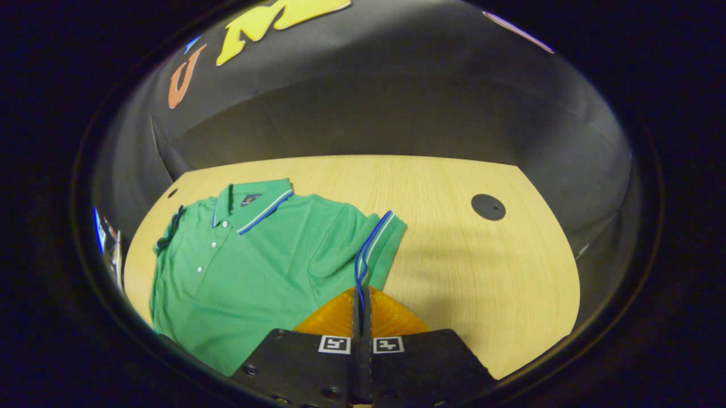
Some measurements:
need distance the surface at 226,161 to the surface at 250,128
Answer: ~19.1 centimeters
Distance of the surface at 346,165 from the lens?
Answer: The surface at 346,165 sits about 31.4 centimeters away.
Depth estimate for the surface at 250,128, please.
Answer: About 29.6 centimeters.
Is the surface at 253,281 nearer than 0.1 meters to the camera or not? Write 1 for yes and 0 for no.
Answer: 0
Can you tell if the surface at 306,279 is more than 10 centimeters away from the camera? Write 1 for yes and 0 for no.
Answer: 1
